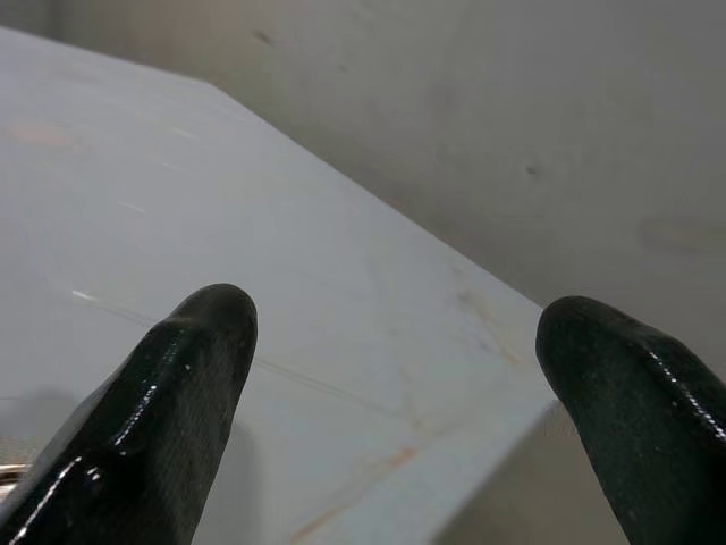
(1) point 467,137 vs point 27,442, which is further away
Solution: point 467,137
(2) Depth reading at point 292,462 (centimeters)?
Solution: 18.7
(3) Point 57,377 and point 203,321: distance (centimeters)?
Solution: 13.9
(4) Quick one: depth of point 57,377 (centimeters)?
Solution: 17.7
(5) Do you think point 203,321 or point 429,302 is closer to the camera?
Solution: point 203,321
(6) what is distance of point 212,408 to the camera
Give it in centimeters.
Solution: 7.5
